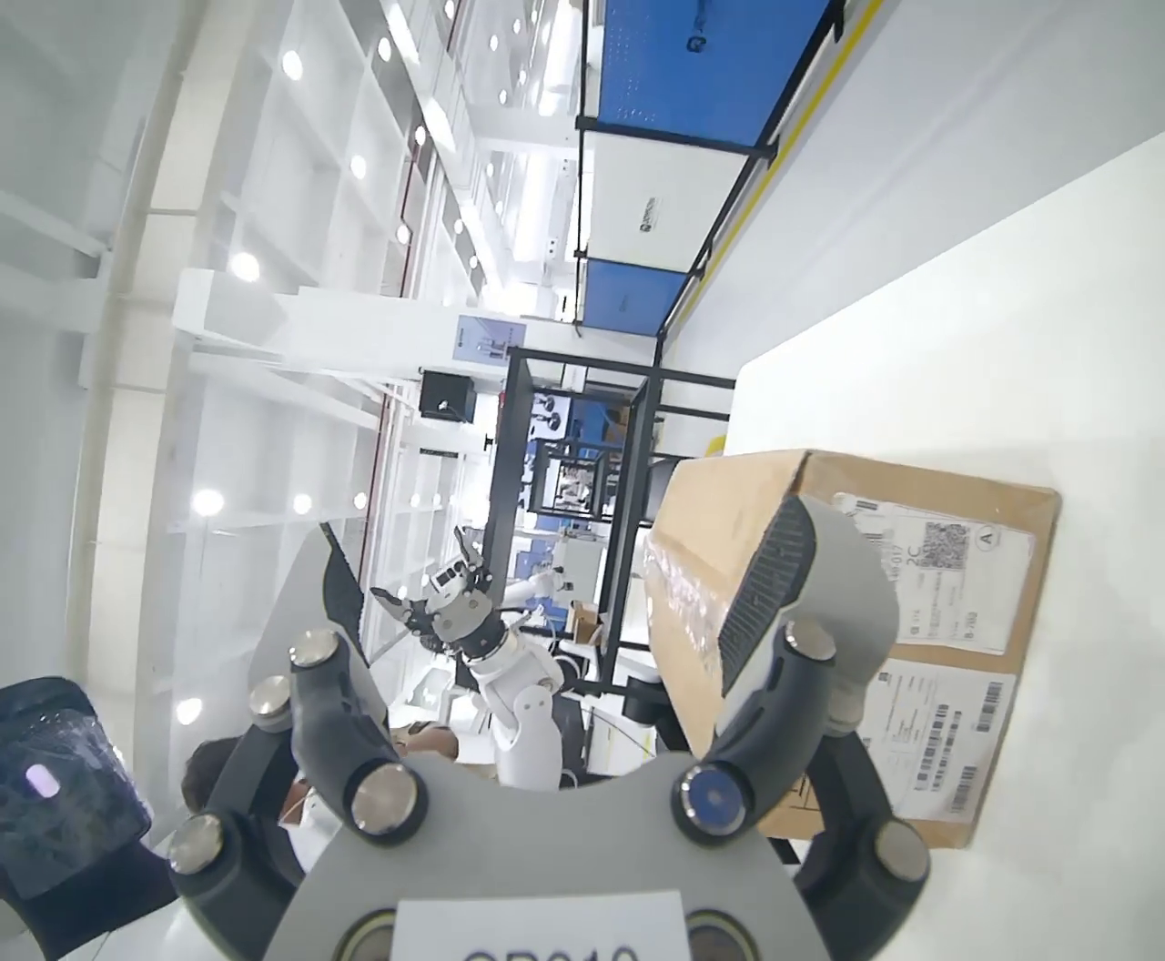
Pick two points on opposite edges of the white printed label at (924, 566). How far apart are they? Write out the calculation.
True span ~ 7.8 cm
Endpoints: (909, 643), (936, 513)
Apparent span = sqrt((936 - 909)**2 + (643 - 513)**2) = 133 px
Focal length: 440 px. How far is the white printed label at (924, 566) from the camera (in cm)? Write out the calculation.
Depth = focal length * true span / apparent span = 440 * 7.8 / 133 = 25.8 cm
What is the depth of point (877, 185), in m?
1.482
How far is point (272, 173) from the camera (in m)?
3.703
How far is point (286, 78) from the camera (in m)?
3.464
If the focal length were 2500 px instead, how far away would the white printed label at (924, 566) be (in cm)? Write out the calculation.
Depth = focal length * true span / apparent span = 2500 * 7.8 / 133 = 146.6 cm
